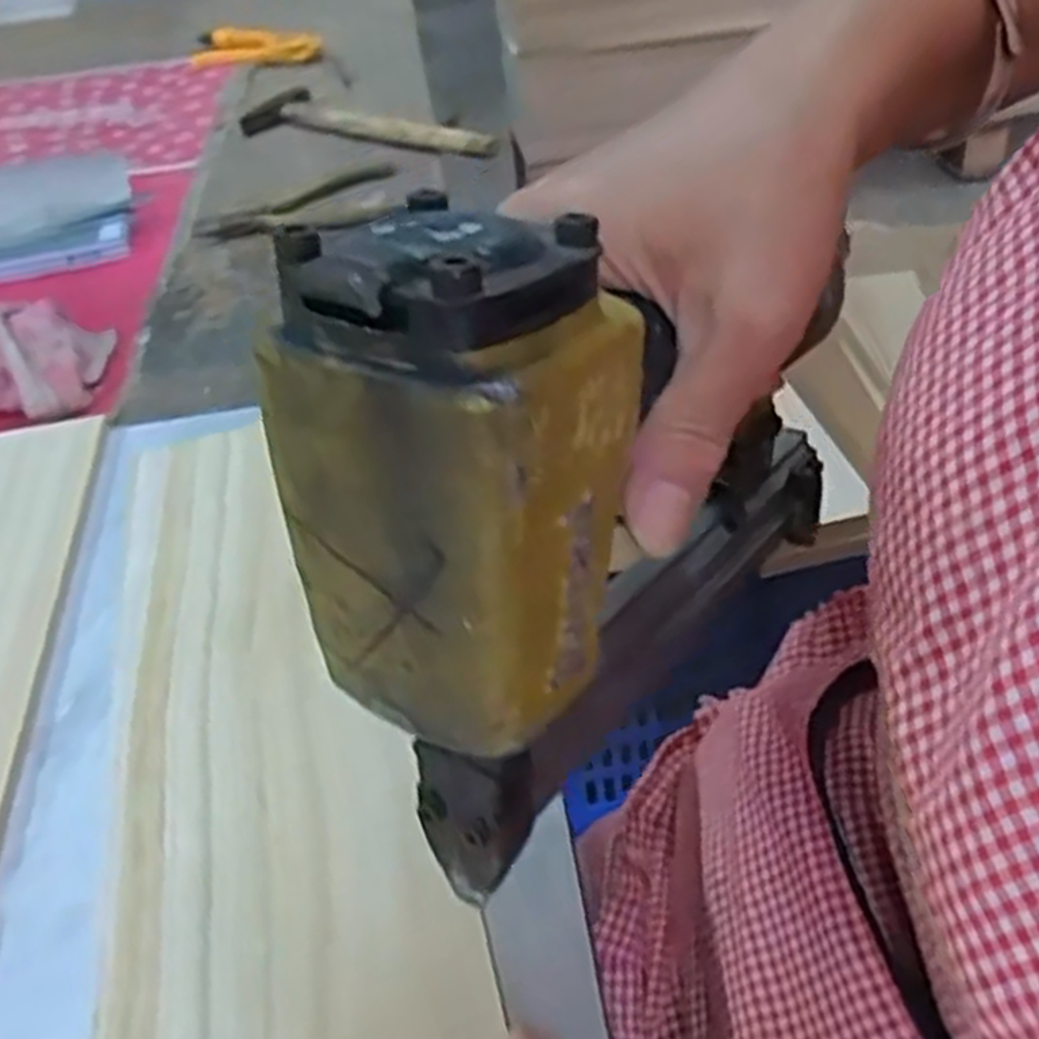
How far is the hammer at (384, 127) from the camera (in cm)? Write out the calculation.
Edge pixels: (241, 115), (498, 142)
True size across the line of sight ≈ 21.5 cm
Apparent size = √((498 - 241)² + (142 - 115)²) = 258 px
Focal length ≈ 1030 px
Distance = focal length × true size / apparent size = 1030 × 21.5 / 258 = 85.8 cm
